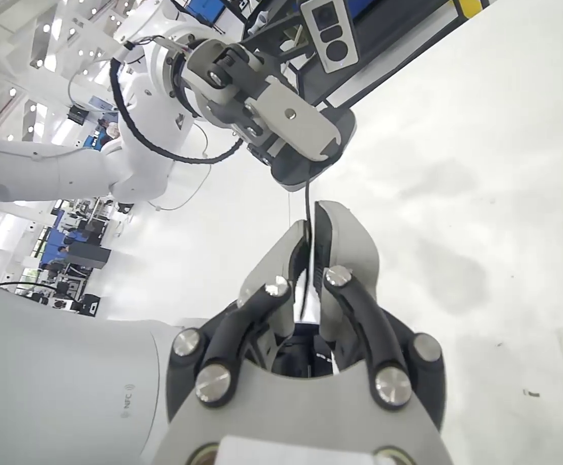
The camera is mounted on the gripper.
Comparing the spot at pixel (431,83) with the spot at pixel (252,189), the object at greater depth is the spot at pixel (252,189).
Comparing the spot at pixel (393,87) with the spot at pixel (127,274), the object at greater depth is the spot at pixel (127,274).
Comparing the spot at pixel (111,392) with the spot at pixel (301,106), the object at greater depth is the spot at pixel (111,392).
